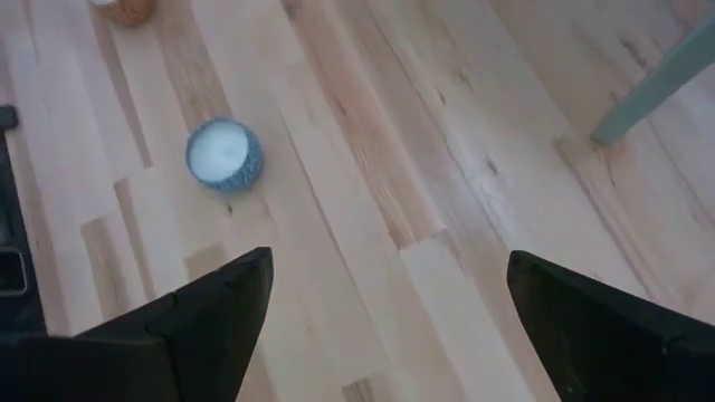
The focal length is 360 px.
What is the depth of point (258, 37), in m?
0.36
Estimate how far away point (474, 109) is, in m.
0.32
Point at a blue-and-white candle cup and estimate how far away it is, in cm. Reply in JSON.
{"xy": [225, 155], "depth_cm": 30.7}
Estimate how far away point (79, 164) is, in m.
0.36
